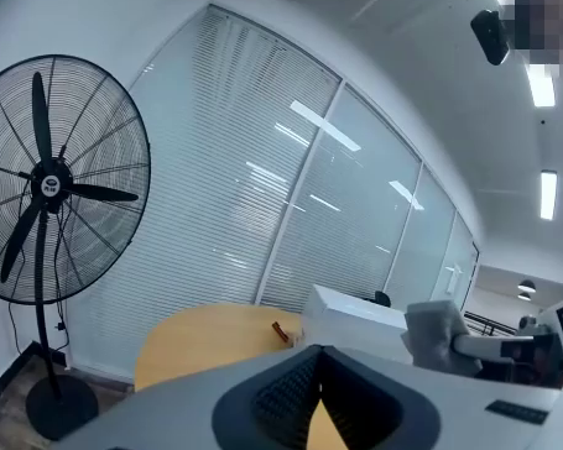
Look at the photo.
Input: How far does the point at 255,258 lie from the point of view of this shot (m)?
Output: 1.04
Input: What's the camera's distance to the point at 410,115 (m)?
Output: 1.42
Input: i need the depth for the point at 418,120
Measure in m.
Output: 1.47
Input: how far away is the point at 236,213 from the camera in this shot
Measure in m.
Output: 1.00
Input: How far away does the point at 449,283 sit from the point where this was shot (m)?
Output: 1.83
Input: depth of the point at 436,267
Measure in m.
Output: 1.66
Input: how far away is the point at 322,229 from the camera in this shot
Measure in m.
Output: 1.16
